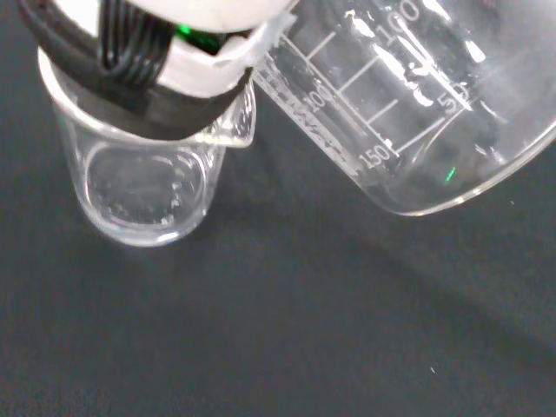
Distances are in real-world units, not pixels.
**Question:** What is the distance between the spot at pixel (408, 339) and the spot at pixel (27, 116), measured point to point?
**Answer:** Best guess: 21.6 centimetres.

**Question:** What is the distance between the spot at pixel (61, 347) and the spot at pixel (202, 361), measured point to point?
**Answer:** Best guess: 5.9 centimetres.

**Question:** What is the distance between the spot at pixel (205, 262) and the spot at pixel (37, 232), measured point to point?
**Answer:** Best guess: 7.6 centimetres.

